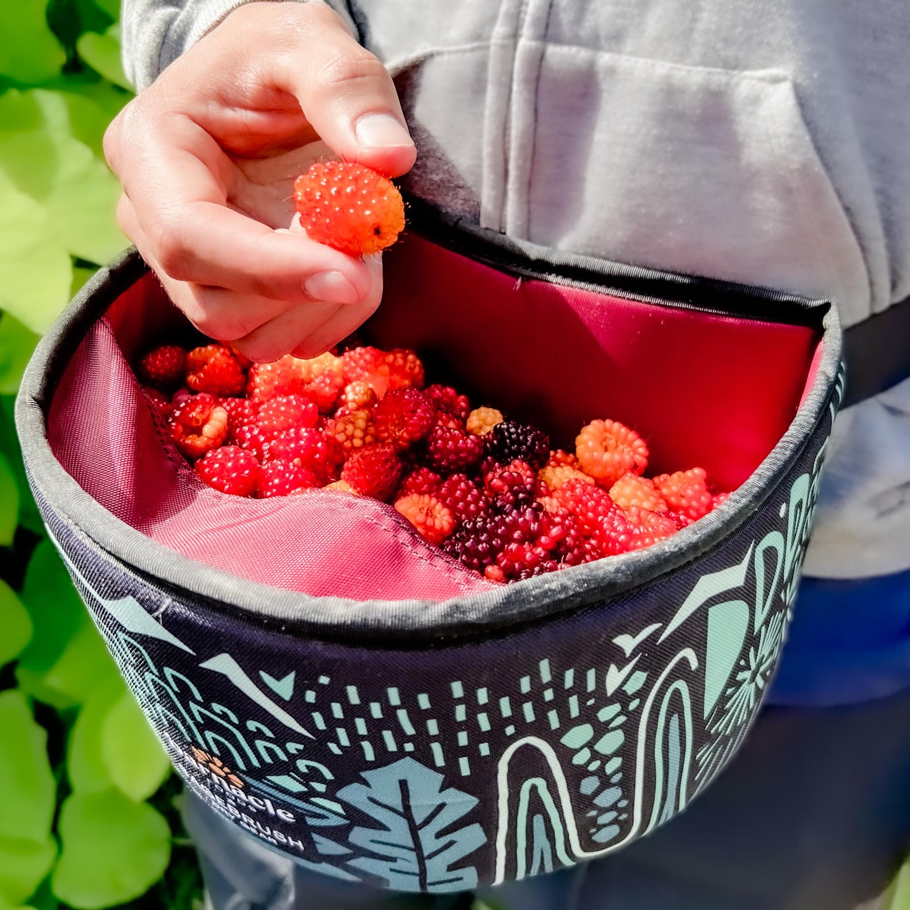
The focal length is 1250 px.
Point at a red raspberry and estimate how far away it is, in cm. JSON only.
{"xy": [349, 208], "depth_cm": 32.1}
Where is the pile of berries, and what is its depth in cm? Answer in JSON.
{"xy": [419, 455], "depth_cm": 41.0}
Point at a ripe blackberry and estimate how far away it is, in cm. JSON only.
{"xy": [518, 443], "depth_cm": 39.3}
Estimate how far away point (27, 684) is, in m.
0.521
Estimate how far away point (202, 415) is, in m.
0.394
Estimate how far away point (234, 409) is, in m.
0.409
